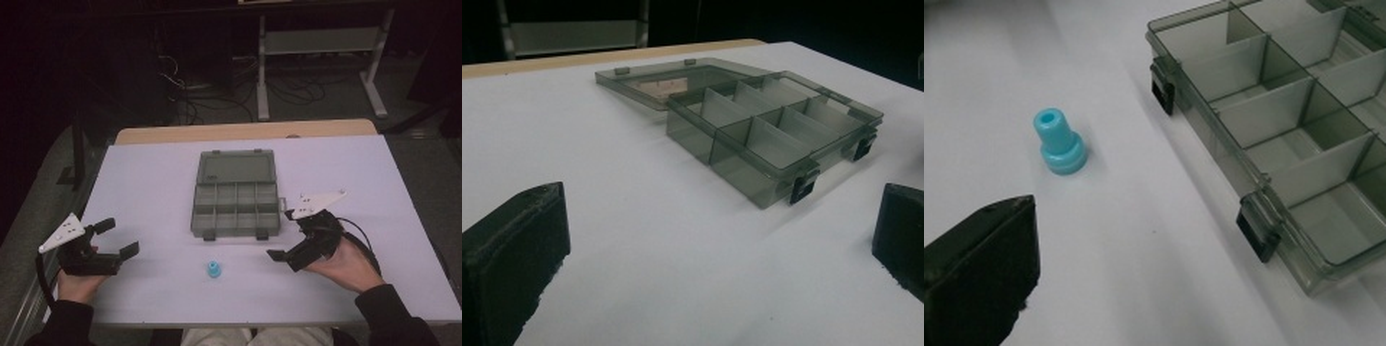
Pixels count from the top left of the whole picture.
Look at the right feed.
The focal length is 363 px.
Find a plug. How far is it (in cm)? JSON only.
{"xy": [1058, 140], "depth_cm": 20.8}
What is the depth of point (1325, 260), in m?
0.142
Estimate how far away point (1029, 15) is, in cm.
33.9
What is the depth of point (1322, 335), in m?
0.164
